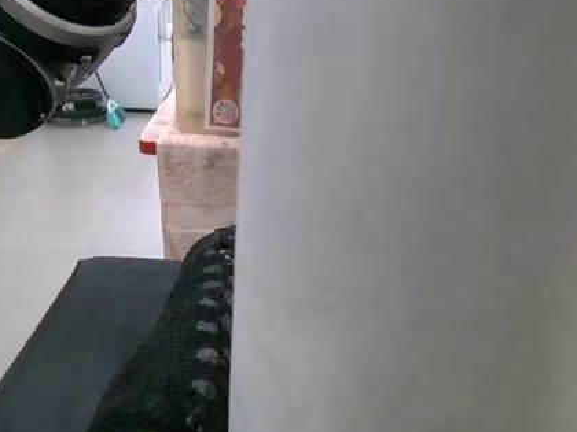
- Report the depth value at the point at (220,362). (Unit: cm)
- Depth: 6.5 cm.
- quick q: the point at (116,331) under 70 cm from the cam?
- Yes
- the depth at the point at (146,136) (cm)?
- Maybe 67.2 cm.
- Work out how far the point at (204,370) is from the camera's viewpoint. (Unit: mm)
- The camera is 65 mm from the point at (204,370).
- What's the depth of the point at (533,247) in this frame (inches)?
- Maybe 2.0 in.
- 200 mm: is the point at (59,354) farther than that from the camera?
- Yes
